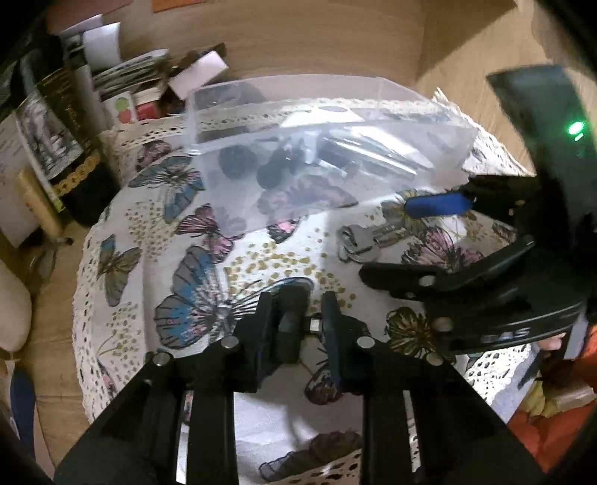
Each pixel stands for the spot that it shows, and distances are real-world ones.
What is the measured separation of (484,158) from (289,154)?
38.4 cm

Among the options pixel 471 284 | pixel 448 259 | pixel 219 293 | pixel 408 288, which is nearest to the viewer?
pixel 471 284

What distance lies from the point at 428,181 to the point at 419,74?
392 mm

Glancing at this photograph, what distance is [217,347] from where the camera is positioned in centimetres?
7.4

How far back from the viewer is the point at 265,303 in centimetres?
10.9

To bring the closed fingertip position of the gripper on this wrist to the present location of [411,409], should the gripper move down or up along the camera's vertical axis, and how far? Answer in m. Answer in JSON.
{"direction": "down", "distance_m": 0.056}

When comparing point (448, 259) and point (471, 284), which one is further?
point (448, 259)

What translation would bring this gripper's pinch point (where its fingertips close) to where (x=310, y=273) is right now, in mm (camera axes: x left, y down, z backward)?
(-8, -14, -11)

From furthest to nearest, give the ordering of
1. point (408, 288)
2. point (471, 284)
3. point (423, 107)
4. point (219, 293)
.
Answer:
point (423, 107) > point (219, 293) > point (408, 288) > point (471, 284)

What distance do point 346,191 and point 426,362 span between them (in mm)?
130

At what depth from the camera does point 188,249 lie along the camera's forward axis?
0.478 ft

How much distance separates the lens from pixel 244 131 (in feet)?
0.842

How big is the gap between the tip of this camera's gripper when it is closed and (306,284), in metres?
0.012

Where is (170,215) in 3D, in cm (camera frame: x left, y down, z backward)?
(10.3, -2.1, -16.3)

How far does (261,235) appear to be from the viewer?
157mm

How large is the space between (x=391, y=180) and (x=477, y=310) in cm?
13.3

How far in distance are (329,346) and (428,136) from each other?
0.167 m

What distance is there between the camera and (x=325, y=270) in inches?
5.66

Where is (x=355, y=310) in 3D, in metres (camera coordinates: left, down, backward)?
(-0.033, 0.041, -0.128)

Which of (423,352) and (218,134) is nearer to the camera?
(423,352)

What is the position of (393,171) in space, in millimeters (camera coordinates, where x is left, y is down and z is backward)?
(-77, -56, -168)

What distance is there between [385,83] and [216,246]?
0.298 metres

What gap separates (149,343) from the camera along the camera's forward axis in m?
0.099

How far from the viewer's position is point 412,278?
0.347ft

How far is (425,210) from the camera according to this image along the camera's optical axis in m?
0.166

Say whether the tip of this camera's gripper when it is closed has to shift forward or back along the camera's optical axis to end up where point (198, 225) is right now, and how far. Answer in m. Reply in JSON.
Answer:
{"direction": "forward", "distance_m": 0.028}

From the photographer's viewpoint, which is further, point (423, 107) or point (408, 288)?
point (423, 107)
